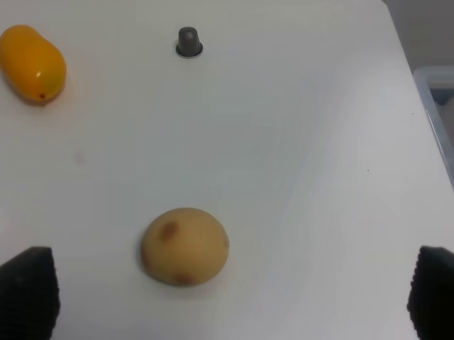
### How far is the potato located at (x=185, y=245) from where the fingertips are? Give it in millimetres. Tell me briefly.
Something like 233mm.

